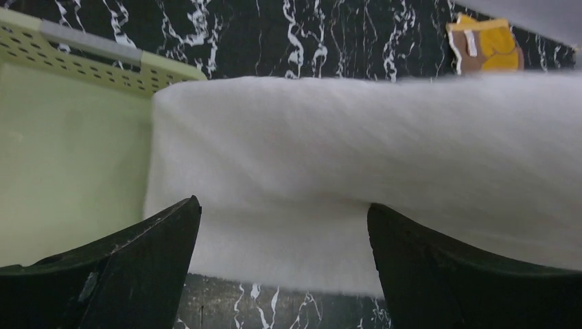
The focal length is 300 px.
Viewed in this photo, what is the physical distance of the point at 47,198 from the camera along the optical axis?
296mm

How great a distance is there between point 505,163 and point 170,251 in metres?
0.134

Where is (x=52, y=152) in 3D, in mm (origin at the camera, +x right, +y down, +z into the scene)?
(-241, -15, 303)

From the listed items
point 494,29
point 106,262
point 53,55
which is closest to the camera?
point 106,262

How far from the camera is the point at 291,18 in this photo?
434 mm

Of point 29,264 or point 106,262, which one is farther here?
point 29,264

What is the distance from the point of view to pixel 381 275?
12.5cm

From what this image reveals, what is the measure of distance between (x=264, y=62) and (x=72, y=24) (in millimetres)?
226

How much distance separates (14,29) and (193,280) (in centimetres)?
29.0

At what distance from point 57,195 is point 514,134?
0.374 m

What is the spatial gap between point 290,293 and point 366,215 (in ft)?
0.854

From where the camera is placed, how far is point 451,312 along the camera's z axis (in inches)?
2.82

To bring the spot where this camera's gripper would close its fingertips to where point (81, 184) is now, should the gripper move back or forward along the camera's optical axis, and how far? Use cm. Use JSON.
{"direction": "forward", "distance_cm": 15.9}

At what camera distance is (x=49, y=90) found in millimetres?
310

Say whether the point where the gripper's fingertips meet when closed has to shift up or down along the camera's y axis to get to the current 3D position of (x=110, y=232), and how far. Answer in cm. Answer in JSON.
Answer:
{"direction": "down", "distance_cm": 5.0}

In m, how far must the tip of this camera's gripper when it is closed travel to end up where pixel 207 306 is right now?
0.252

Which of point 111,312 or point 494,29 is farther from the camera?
point 494,29

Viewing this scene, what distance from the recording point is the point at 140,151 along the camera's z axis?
1.095ft

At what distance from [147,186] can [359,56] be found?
0.364m

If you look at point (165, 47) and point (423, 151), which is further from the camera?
point (165, 47)

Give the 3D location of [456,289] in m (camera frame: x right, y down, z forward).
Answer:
(0.040, 0.029, 0.069)

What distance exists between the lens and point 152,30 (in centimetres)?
36.0

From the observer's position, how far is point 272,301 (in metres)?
0.365

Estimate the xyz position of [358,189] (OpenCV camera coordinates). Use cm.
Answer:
(3.5, 1.1, 14.4)

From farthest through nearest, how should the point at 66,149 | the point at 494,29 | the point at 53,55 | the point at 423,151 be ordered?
the point at 494,29 → the point at 66,149 → the point at 53,55 → the point at 423,151

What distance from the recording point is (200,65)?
0.376 metres

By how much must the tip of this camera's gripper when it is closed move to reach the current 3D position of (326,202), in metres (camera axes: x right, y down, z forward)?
(0.023, 0.000, 0.007)
